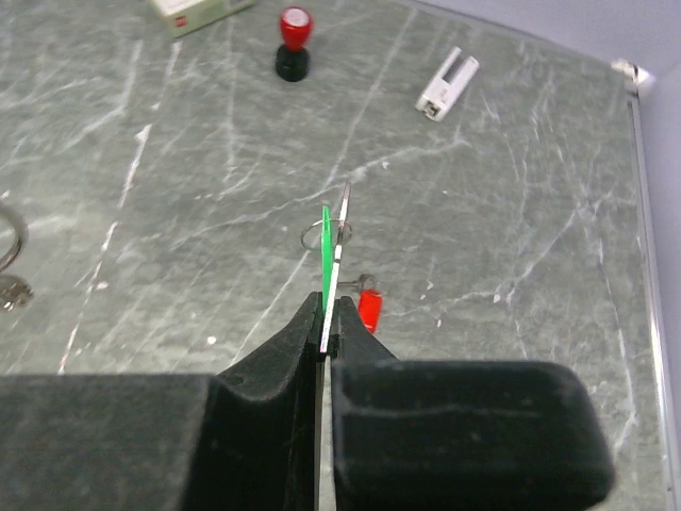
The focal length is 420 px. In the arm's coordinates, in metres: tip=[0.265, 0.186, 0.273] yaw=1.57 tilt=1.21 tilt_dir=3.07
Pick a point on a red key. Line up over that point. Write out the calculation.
Red key: pixel (369, 307)
Going straight down, the gripper lands at: (297, 358)
Error right in the image ≈ 0.070 m
Error up in the image ≈ 0.051 m
Image right, in the arm's axes = (cos(yaw), sin(yaw)) = (cos(1.57), sin(1.57)) = (0.001, 1.000)
Image up, in the arm's axes = (-sin(yaw), cos(yaw)) = (-1.000, 0.001)
Move = error right × image right + error up × image up = 0.070 × (0.001, 1.000) + 0.051 × (-1.000, 0.001) = (-0.051, 0.070) m
New position = tip + move = (0.265, 0.186) + (-0.051, 0.070) = (0.214, 0.256) m
Distance to move = √((-0.051)² + 0.070²) = 0.087 m
Lined up to begin with (within 0.02 m)? 0.087 ≥ 0.02, so no
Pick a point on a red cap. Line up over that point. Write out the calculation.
Red cap: pixel (295, 44)
Going straight down, the gripper lands at: (297, 358)
Error right in the image ≈ -0.018 m
Error up in the image ≈ 0.321 m
Image right, in the arm's axes = (cos(yaw), sin(yaw)) = (cos(1.57), sin(1.57)) = (0.001, 1.000)
Image up, in the arm's axes = (-sin(yaw), cos(yaw)) = (-1.000, 0.001)
Move = error right × image right + error up × image up = -0.018 × (0.001, 1.000) + 0.321 × (-1.000, 0.001) = (-0.321, -0.018) m
New position = tip + move = (0.265, 0.186) + (-0.321, -0.018) = (-0.056, 0.168) m
Distance to move = √((-0.321)² + (-0.018)²) = 0.322 m
Lined up to begin with (within 0.02 m)? 0.322 ≥ 0.02, so no
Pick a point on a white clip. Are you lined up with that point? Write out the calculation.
White clip: pixel (447, 84)
Going straight down, the gripper lands at: (297, 358)
Error right in the image ≈ 0.165 m
Error up in the image ≈ 0.319 m
Image right, in the arm's axes = (cos(yaw), sin(yaw)) = (cos(1.57), sin(1.57)) = (0.001, 1.000)
Image up, in the arm's axes = (-sin(yaw), cos(yaw)) = (-1.000, 0.001)
Move = error right × image right + error up × image up = 0.165 × (0.001, 1.000) + 0.319 × (-1.000, 0.001) = (-0.319, 0.165) m
New position = tip + move = (0.265, 0.186) + (-0.319, 0.165) = (-0.054, 0.351) m
Distance to move = √((-0.319)² + 0.165²) = 0.359 m
Lined up (within 0.02 m)? 0.359 ≥ 0.02, so no
